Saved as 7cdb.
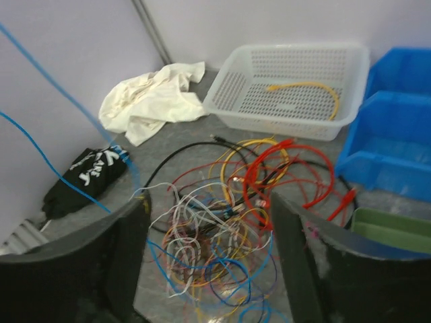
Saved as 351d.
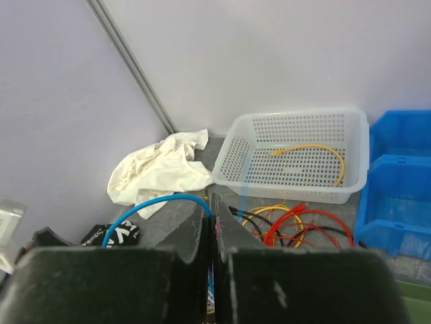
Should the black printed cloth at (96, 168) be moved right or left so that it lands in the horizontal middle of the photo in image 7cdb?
right
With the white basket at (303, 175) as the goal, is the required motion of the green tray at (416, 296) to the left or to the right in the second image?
left
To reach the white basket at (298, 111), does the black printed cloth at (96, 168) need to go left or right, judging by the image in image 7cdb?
right
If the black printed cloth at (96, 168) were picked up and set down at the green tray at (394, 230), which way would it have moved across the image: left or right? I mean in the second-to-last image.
right
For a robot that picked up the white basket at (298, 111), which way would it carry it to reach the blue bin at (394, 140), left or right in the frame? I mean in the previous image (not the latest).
right
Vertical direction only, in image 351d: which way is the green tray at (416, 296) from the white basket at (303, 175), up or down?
down
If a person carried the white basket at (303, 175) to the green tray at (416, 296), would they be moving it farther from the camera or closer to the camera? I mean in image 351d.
closer
